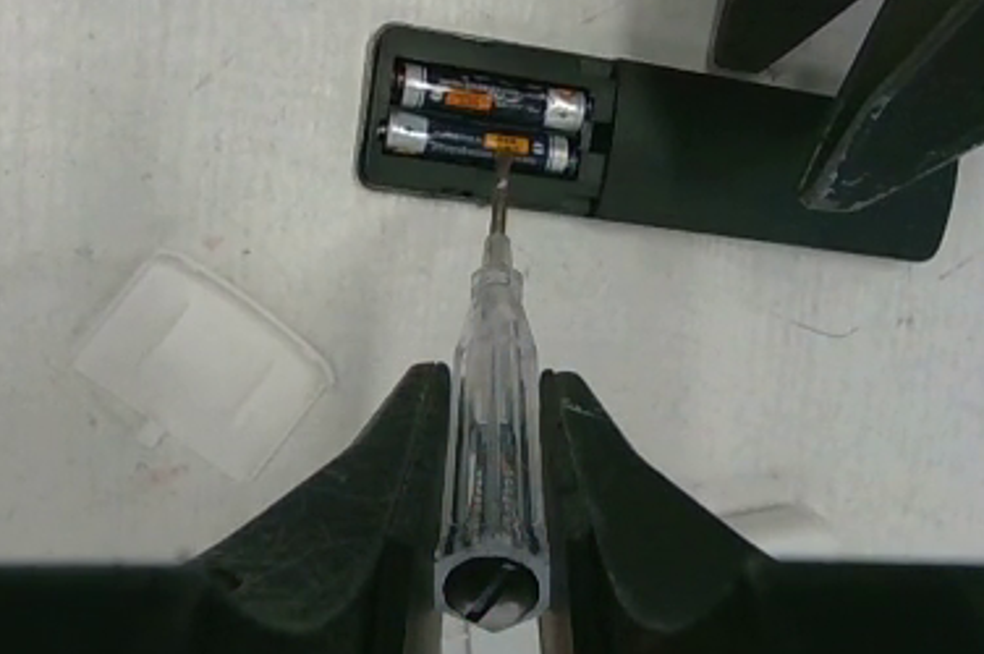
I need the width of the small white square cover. Approximately 3.4 cm.
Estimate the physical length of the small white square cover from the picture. Approximately 4.9 cm.
